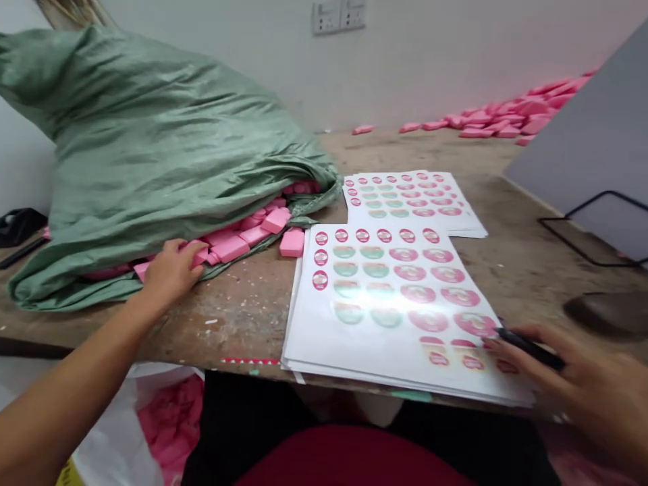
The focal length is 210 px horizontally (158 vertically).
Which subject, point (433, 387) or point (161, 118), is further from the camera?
point (161, 118)

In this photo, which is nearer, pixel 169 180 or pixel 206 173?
pixel 169 180

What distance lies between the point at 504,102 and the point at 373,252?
3.625ft

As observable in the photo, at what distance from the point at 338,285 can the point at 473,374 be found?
18.7cm

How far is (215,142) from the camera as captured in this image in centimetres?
45.3

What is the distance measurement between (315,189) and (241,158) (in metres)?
0.200

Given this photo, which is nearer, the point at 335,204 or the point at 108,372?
the point at 108,372

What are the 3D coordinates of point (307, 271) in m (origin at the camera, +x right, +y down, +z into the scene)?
(-0.029, 0.066, 0.368)

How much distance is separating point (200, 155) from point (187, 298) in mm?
413

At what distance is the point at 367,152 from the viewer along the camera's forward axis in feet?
2.786

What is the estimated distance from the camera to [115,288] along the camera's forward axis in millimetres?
307

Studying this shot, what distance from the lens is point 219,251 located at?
0.373 m

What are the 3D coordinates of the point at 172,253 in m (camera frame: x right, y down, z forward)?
(-0.230, 0.022, 0.282)

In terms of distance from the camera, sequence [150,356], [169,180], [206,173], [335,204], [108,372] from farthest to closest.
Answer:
[335,204] → [206,173] → [169,180] → [150,356] → [108,372]

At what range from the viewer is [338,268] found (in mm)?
374

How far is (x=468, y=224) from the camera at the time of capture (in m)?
0.507

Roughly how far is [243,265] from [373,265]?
0.242m

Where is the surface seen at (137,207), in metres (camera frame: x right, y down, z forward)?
(-0.375, -0.096, 0.356)

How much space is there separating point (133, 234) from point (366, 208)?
50.5 cm

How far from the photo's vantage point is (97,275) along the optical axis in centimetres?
32.0

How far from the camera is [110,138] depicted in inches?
14.90

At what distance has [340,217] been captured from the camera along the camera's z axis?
0.524m

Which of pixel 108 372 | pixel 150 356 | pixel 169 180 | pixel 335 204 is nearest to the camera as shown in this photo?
pixel 108 372
